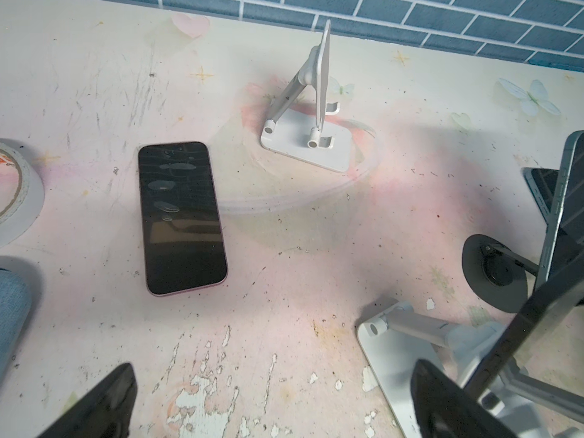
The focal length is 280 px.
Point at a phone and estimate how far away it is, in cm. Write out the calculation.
Position in the image: (184, 239)
Endpoints: (174, 143), (188, 290)
Apparent size = √((188 - 174)² + (290 - 143)²) = 148 px
Physical size ≈ 14.6 cm
Depth = focal length × physical size / apparent size = 280 × 14.6 / 148 = 27.6 cm
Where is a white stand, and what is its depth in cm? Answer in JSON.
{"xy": [319, 144], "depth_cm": 31.3}
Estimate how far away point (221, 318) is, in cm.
25.1
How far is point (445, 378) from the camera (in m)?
0.080
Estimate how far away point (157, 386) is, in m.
0.222
